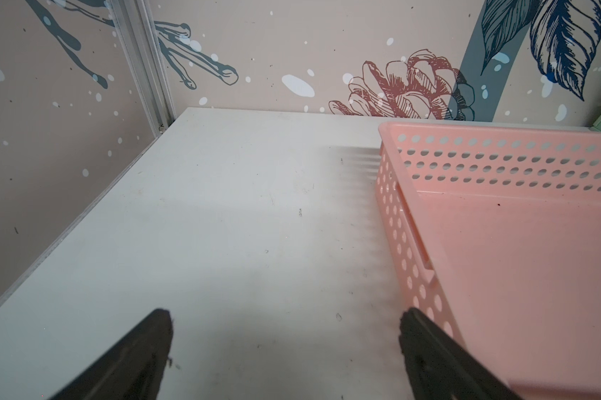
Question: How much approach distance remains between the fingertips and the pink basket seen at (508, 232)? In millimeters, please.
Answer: 137

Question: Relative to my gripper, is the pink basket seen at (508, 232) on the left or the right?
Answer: right

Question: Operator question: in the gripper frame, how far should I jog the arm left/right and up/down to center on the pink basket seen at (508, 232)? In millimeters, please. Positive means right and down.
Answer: [230, 70]

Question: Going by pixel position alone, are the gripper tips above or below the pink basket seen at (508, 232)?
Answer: below

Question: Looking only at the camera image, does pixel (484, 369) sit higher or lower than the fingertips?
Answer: lower

